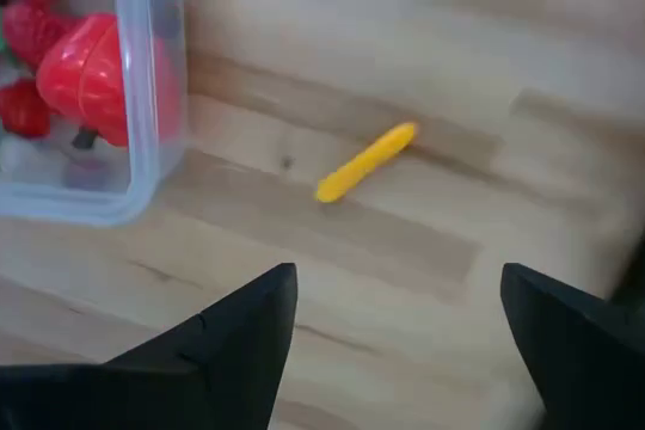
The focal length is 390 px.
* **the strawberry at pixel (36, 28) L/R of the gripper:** left
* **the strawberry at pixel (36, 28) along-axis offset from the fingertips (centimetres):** 12
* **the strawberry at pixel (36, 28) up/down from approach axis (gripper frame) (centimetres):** up by 7
